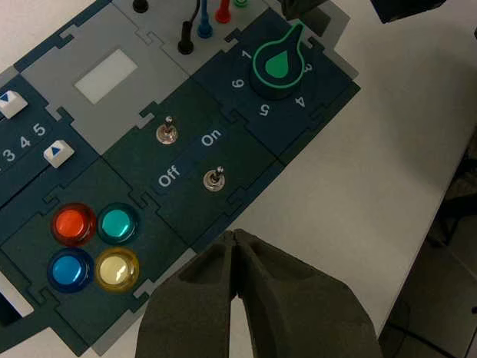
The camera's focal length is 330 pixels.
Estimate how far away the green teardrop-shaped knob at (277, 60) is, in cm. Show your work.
Actual span ≈ 4.0 cm
Opposite edges: (253, 60), (303, 60)
Span in the image = 303 − 253 = 50 px
Depth = focal length × actual span ÷ span in the image = 330 × 4.0 ÷ 50 = 26.4 cm
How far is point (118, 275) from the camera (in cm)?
23.8
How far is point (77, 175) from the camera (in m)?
0.26
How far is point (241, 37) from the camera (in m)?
0.29
